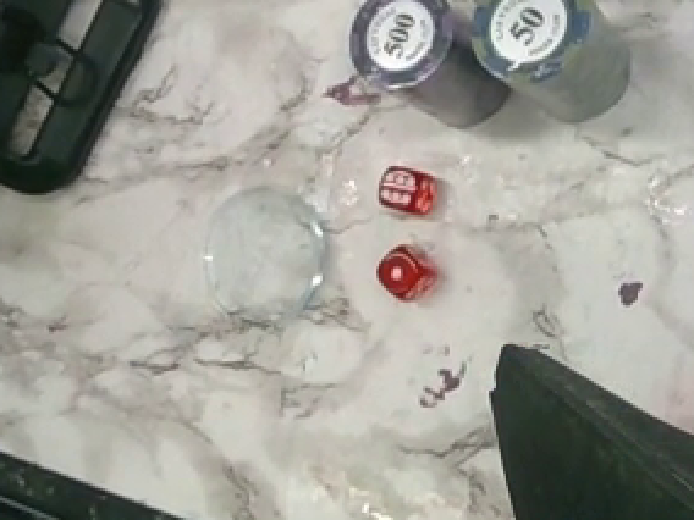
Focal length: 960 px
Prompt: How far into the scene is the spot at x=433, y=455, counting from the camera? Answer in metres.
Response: ~0.399m

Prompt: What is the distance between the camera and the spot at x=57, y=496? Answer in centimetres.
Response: ~49.5cm

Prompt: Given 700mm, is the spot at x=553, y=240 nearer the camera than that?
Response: yes

